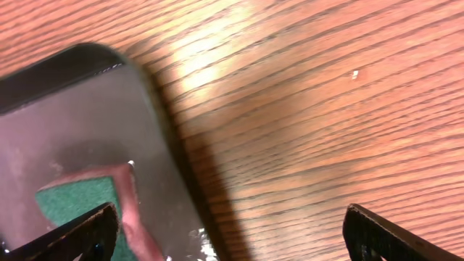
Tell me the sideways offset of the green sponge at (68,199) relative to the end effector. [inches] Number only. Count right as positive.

-4

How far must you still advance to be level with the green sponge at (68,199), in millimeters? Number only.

45

